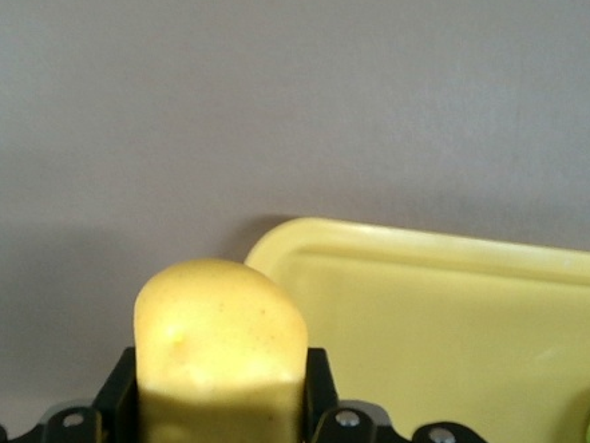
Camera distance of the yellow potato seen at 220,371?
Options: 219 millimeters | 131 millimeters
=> 131 millimeters
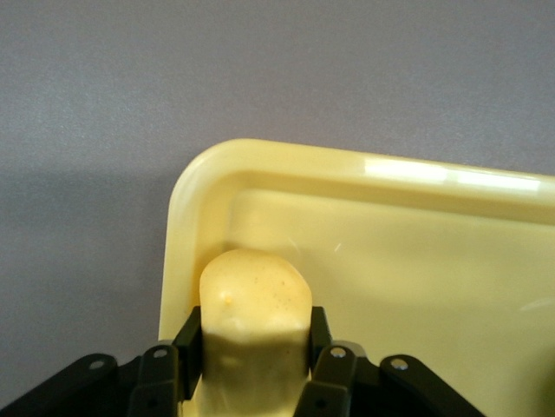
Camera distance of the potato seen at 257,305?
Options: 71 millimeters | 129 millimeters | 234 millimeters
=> 129 millimeters
